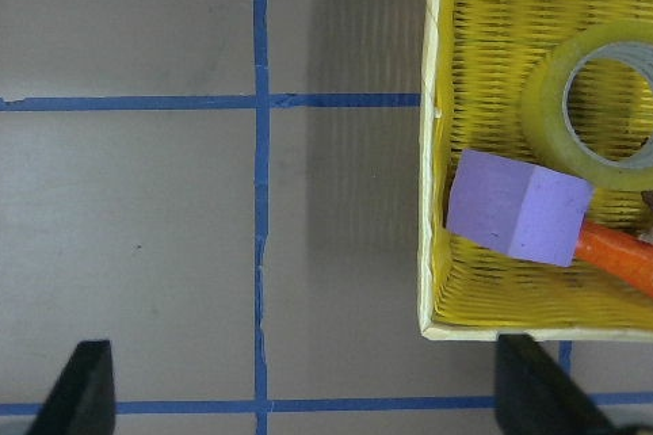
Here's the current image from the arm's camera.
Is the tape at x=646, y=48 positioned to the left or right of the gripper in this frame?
Right

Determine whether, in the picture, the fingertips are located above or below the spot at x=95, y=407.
Above

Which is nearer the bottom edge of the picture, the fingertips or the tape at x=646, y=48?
The fingertips

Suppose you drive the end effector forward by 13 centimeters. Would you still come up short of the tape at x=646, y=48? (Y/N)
Y

